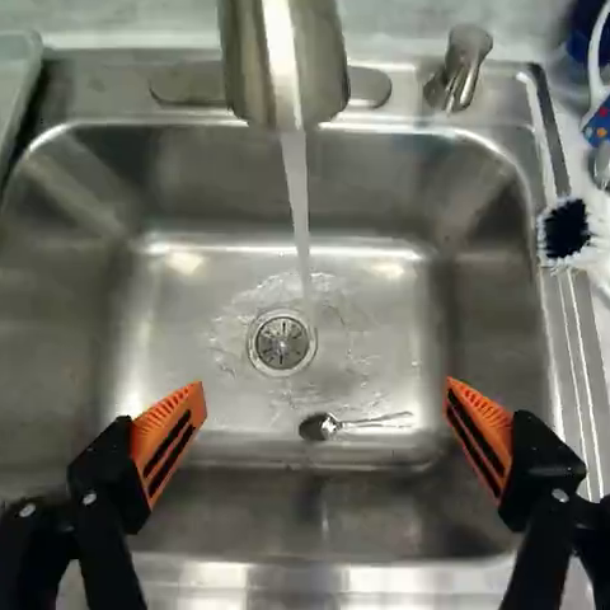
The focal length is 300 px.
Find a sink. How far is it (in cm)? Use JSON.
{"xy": [43, 292], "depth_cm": 33.6}
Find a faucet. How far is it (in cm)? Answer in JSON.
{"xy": [247, 64], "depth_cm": 11.5}
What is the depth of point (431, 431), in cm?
44.1
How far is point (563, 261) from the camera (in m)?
0.27
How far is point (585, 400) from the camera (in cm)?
26.5
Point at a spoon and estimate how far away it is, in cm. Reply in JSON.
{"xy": [318, 427], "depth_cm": 46.2}
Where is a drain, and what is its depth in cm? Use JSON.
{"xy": [281, 343], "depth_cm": 49.3}
